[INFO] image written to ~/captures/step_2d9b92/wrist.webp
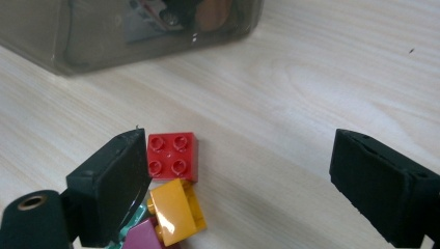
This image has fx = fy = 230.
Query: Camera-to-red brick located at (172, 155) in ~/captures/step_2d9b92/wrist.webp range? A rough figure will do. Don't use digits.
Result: One hundred forty-eight millimetres.
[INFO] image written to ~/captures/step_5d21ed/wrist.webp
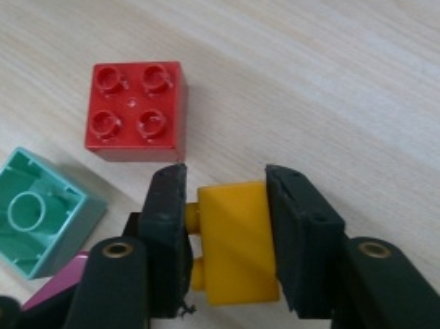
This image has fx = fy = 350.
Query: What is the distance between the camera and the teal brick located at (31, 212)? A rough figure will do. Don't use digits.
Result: One hundred sixteen millimetres.
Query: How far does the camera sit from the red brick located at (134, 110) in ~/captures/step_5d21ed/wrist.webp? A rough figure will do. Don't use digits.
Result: One hundred eighteen millimetres.
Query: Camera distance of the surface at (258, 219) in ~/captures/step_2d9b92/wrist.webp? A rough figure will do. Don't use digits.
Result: One hundred forty-eight millimetres.
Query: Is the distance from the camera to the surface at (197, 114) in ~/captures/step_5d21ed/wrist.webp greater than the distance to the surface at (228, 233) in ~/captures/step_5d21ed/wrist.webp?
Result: Yes.
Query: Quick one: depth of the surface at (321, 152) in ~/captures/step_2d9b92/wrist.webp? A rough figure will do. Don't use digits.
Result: One hundred fifty-eight millimetres.
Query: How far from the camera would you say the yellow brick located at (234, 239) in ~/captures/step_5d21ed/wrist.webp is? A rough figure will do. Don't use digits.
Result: Ninety-one millimetres.
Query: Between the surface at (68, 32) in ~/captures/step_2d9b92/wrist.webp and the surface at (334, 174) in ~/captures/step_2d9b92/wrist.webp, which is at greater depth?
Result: The surface at (68, 32) in ~/captures/step_2d9b92/wrist.webp.
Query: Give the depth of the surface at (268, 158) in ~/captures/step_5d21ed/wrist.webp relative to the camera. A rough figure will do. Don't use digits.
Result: One hundred thirty-two millimetres.
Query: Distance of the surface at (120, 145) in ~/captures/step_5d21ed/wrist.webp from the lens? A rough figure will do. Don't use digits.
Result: One hundred fifteen millimetres.
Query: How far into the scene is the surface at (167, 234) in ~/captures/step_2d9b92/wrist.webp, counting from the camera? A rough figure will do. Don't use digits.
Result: One hundred twenty-two millimetres.
